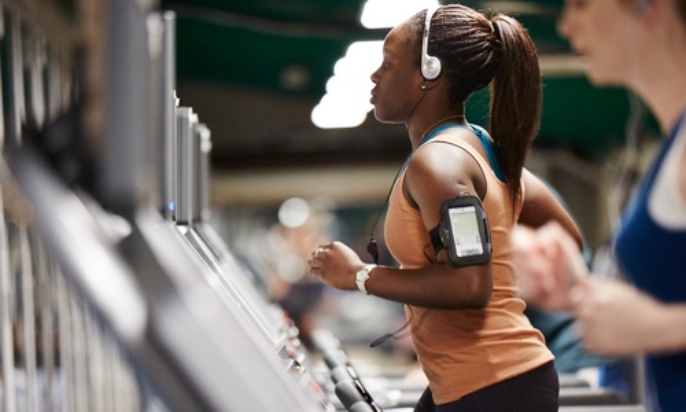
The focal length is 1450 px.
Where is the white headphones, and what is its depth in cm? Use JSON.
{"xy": [426, 58], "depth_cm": 266.2}
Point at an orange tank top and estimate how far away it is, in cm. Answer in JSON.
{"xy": [467, 331], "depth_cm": 259.8}
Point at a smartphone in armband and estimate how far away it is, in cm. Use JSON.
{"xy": [463, 231], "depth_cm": 247.0}
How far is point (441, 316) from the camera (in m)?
2.611
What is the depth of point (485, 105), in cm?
274.1
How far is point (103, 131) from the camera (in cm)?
190.4
